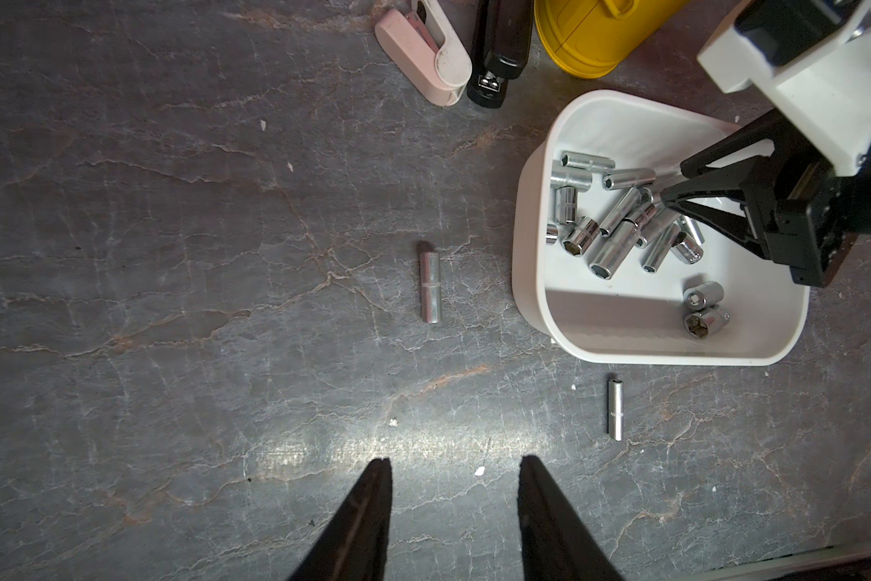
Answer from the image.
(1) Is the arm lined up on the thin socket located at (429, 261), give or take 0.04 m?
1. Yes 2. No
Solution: 1
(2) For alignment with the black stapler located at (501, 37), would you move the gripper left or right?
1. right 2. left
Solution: 1
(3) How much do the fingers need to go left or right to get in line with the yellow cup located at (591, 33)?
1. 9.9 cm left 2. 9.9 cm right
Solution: 2
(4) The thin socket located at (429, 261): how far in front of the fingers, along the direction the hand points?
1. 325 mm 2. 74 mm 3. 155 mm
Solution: 3
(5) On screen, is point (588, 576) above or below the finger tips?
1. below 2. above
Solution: 1
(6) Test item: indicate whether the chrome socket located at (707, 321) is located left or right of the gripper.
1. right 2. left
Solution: 1
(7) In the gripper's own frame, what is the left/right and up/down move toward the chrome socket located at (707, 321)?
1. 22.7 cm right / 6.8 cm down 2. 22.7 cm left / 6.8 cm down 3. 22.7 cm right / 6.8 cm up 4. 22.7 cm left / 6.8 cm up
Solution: 1
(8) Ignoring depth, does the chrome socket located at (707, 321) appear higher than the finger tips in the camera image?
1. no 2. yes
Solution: 2
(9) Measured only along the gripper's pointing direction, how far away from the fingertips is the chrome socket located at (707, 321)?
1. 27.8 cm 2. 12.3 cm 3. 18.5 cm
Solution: 3
